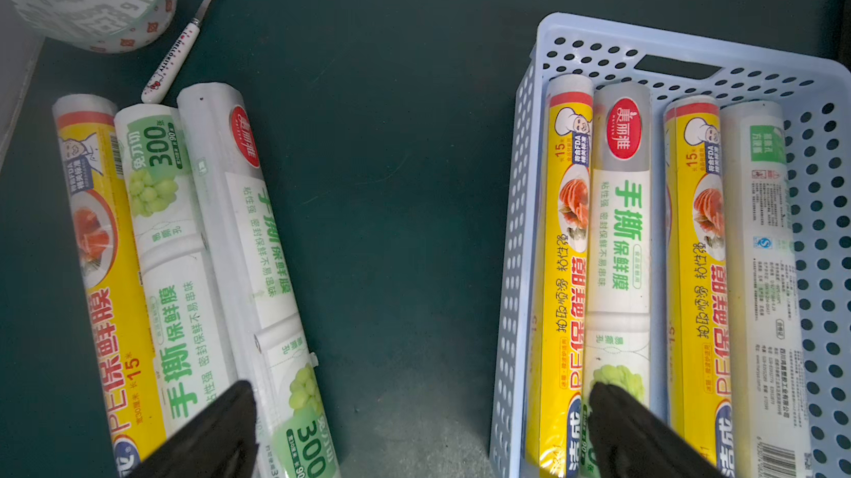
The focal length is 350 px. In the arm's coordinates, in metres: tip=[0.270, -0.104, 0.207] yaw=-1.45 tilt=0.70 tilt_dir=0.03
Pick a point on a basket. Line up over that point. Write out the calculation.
Basket: pixel (684, 65)
Going straight down, the gripper lands at: (412, 335)
Offset right in the image ~ 0.224 m
Offset up in the image ~ 0.203 m
Image right, in the arm's axes = (cos(yaw), sin(yaw)) = (cos(-1.45), sin(-1.45)) = (0.121, -0.993)
Image up, in the arm's axes = (-sin(yaw), cos(yaw)) = (0.993, 0.121)
Move = offset right * image right + offset up * image up = 0.224 * (0.121, -0.993) + 0.203 * (0.993, 0.121) = (0.229, -0.198) m
Goal = tip + move = (0.270, -0.104) + (0.229, -0.198) = (0.499, -0.302) m
Distance to move = sqrt(0.229**2 + (-0.198)**2) = 0.303 m
Lined up before the move (within 0.02 m)? 0.303 >= 0.02, so no
